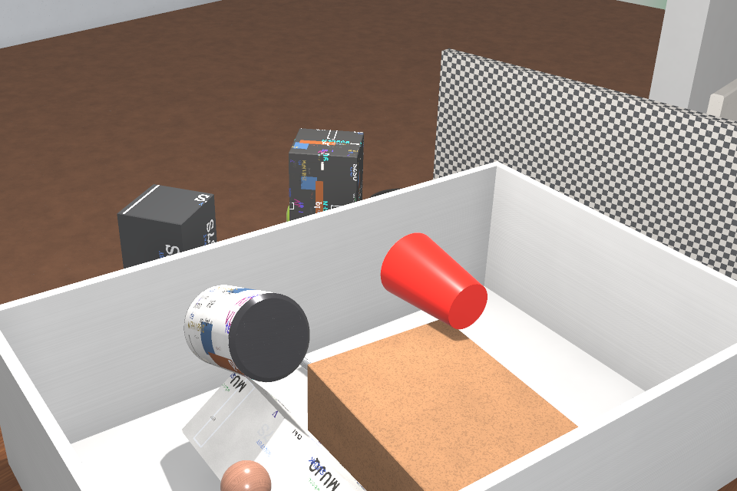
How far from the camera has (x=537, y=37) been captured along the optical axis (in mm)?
4639

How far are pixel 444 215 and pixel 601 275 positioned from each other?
7.53 inches

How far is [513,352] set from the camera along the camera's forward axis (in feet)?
3.337

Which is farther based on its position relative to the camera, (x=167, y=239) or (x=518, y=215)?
(x=518, y=215)

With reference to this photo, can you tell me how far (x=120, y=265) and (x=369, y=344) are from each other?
1785mm

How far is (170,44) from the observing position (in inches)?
171.86

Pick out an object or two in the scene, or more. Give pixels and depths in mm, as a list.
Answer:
- can (248,331): 725 mm

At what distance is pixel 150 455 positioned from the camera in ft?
2.802

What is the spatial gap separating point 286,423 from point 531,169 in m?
0.796

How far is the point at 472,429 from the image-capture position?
0.758 metres

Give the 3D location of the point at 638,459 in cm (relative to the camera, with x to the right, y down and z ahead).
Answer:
(21.4, 16.9, 71.1)

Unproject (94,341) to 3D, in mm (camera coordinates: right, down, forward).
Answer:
(-254, 89, 832)

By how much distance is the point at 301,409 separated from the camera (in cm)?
91.9

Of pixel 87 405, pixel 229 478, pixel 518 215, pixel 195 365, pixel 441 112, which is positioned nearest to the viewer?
pixel 229 478

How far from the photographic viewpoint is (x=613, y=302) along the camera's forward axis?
3.169 feet

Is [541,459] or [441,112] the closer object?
[541,459]

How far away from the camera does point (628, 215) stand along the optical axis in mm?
1338

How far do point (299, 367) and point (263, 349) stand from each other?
0.253 m
